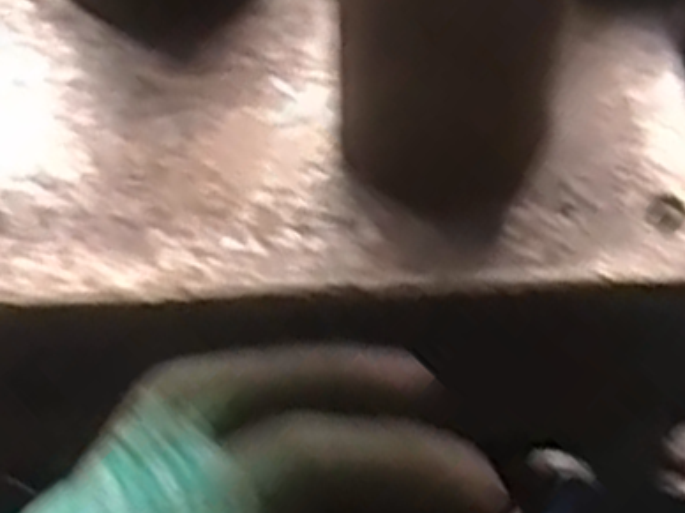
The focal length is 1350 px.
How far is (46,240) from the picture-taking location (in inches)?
20.55

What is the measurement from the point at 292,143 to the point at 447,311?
0.309ft

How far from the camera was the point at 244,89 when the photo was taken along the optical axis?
57.3cm

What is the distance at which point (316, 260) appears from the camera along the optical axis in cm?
51.8

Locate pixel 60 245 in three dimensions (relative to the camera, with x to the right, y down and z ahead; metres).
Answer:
(-0.109, -0.004, 0.521)

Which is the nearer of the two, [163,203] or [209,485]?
[209,485]

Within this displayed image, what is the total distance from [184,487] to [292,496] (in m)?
0.028

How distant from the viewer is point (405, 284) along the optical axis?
51.2 centimetres

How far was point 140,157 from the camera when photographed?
1.795 feet

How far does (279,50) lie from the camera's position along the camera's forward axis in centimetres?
58.3

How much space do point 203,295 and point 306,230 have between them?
0.156ft

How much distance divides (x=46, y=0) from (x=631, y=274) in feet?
0.932

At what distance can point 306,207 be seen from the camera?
531 millimetres

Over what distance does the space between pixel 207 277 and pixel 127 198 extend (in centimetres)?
5.2

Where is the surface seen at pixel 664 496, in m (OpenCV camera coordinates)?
(0.154, 0.114, 0.665)

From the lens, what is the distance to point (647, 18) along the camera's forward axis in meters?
0.588

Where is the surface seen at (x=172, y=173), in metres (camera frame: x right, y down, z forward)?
(-0.069, -0.034, 0.544)

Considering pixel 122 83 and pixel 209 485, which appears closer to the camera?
pixel 209 485

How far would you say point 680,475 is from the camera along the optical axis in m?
0.661

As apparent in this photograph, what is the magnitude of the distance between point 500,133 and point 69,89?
185 millimetres
